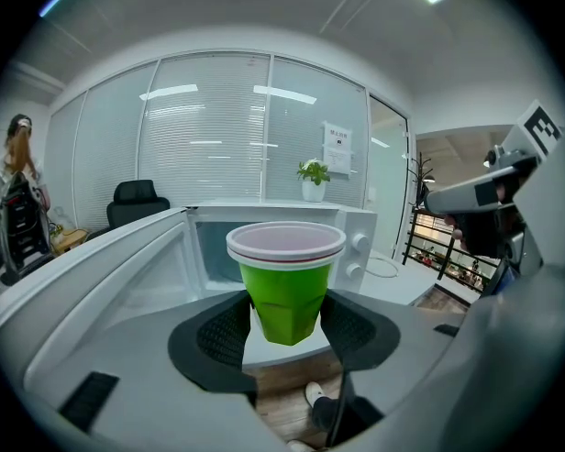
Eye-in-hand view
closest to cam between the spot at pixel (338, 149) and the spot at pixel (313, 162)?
The spot at pixel (313, 162)

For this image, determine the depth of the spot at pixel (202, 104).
93.8 cm

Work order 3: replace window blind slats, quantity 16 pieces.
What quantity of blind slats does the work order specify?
16 pieces

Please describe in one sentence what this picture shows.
A gripper holds a green cup with a pale rim in front of a white appliance-like box with knobs, in a bright office with glass partitions and a potted plant.

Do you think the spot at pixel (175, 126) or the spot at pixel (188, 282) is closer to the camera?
The spot at pixel (188, 282)

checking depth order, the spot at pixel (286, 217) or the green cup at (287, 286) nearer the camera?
The green cup at (287, 286)

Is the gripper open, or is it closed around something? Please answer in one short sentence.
The gripper is closed around an object.

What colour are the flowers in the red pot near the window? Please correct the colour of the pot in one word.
White

